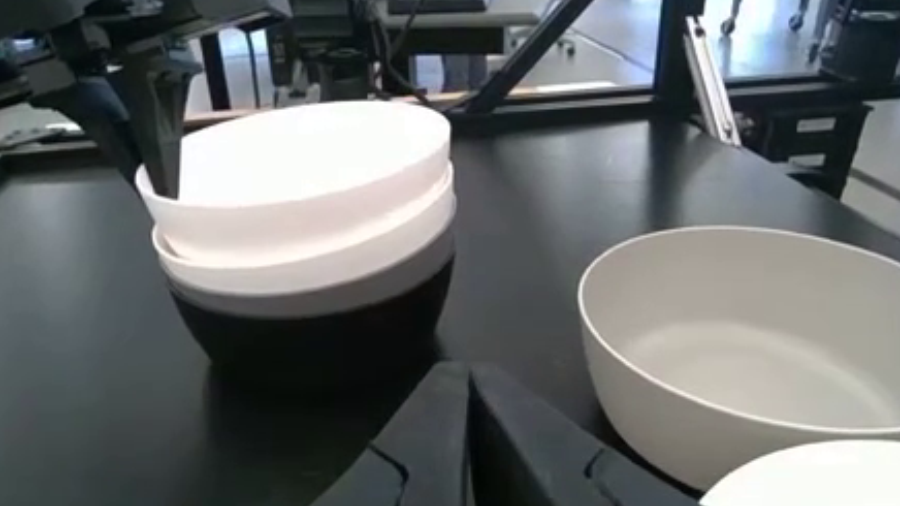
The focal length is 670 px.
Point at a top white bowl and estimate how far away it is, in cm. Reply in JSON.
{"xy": [302, 170], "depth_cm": 40.1}
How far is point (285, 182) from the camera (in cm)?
40.3
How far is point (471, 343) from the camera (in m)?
0.379
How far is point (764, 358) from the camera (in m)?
0.340
